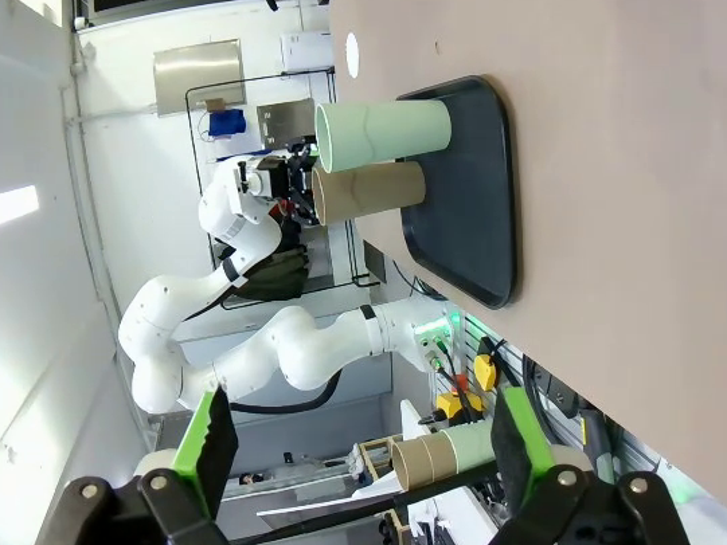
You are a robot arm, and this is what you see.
In camera coordinates, the spot at pixel [242, 78] has a depth of 396.1 centimetres.
The z-distance from the camera to the spot at pixel [430, 61] is 59.9 centimetres.
In this image, the spot at pixel [126, 153] is behind the spot at pixel [629, 140] by roughly 354.4 centimetres.
The distance between the lens and the spot at pixel [359, 466] is 350.3 centimetres.
The depth of the spot at pixel [653, 54] is 26.1 centimetres.
As far as I can tell, the spot at pixel [355, 14] is 86.9 centimetres from the camera.
A straight line from the spot at pixel [126, 153] to the spot at pixel [355, 14] would be 366.9 centimetres long.
